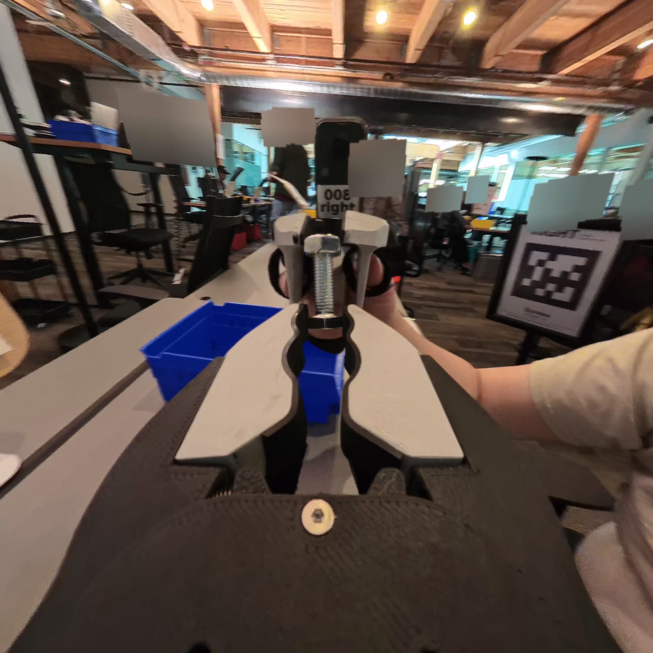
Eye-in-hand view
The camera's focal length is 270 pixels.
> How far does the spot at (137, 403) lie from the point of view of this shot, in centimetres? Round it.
About 43 centimetres.
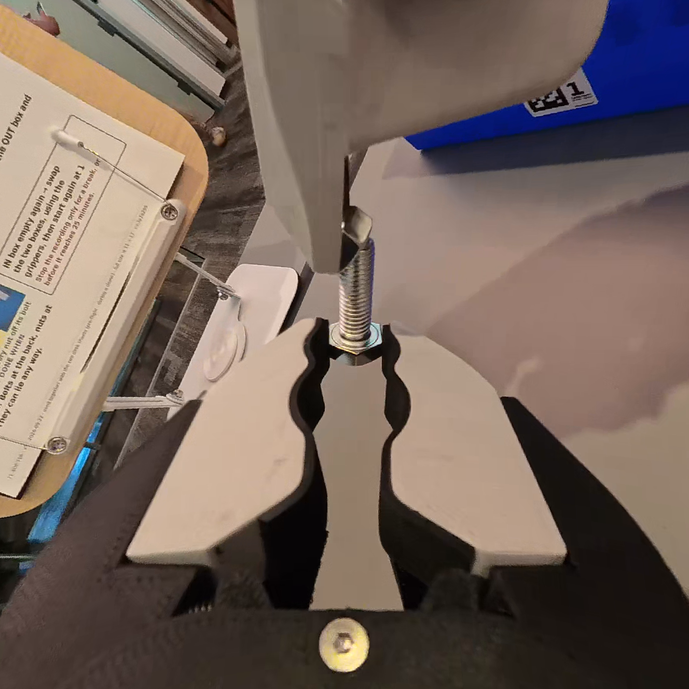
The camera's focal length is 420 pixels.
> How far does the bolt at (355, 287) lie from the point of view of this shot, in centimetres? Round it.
About 12 centimetres.
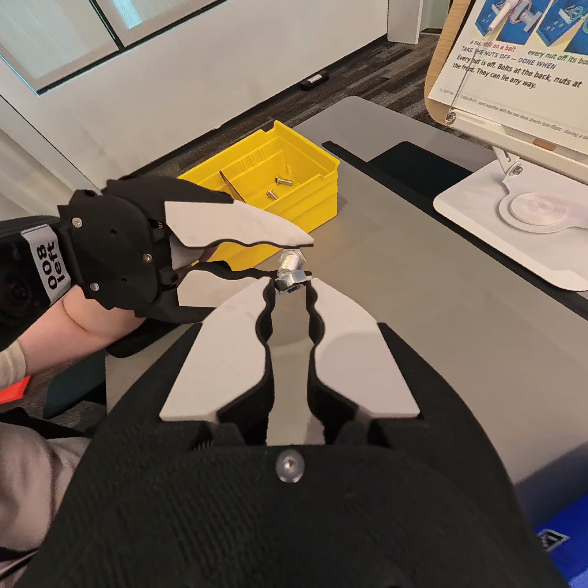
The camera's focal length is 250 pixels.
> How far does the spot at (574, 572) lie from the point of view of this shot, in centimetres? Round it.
About 13 centimetres.
